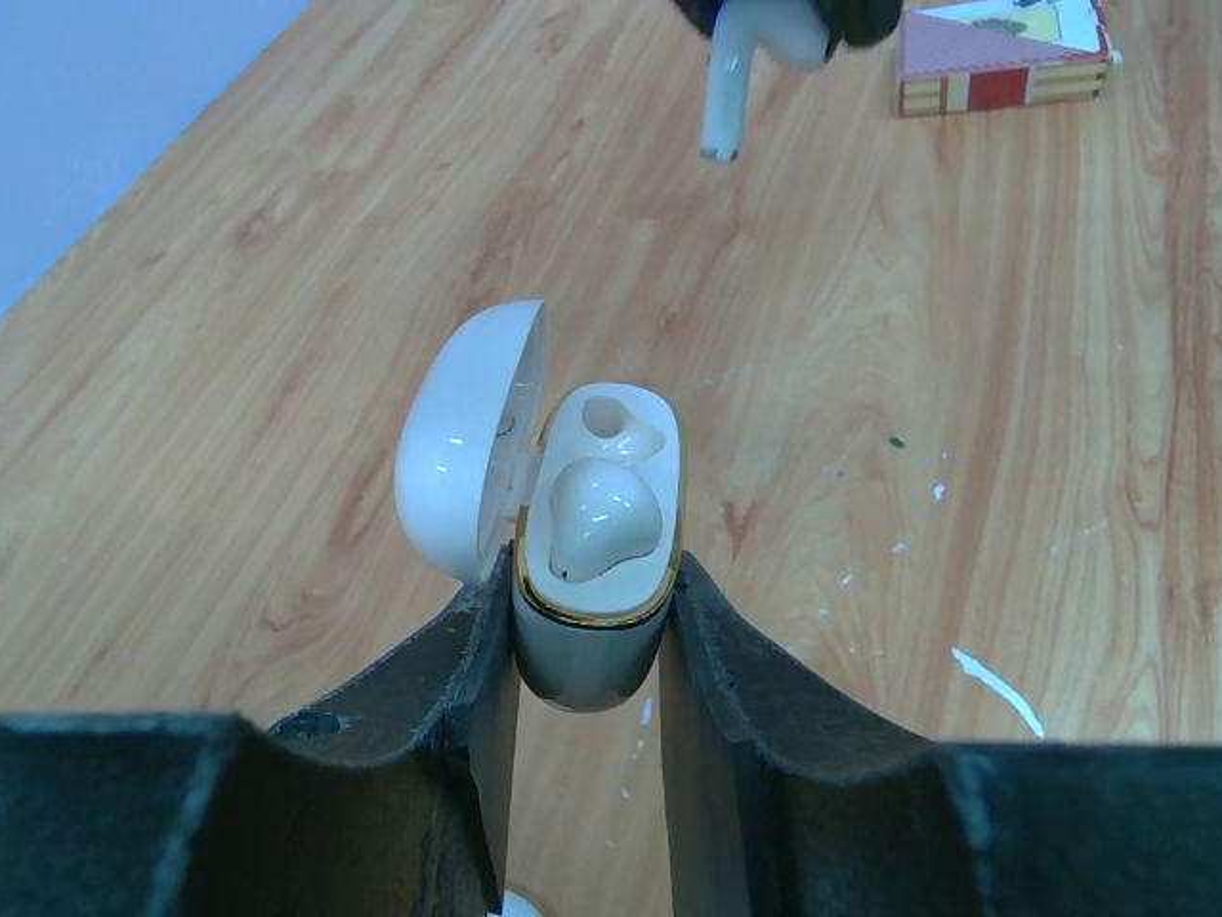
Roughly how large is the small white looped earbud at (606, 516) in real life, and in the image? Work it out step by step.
Actual size ≈ 1.5 cm
Edge pixels: (606, 459), (606, 572)
Size in pixels = 572 − 459 = 113 px
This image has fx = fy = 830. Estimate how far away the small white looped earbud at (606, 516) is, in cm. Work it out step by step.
Distance = focal length × actual size ÷ size in pixels = 830 × 1.5 ÷ 113 = 11.0 cm
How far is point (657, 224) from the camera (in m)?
0.41
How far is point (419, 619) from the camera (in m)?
0.31
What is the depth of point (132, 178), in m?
0.59
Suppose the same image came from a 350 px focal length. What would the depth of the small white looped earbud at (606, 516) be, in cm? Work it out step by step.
Distance = focal length × actual size ÷ size in pixels = 350 × 1.5 ÷ 113 = 4.6 cm
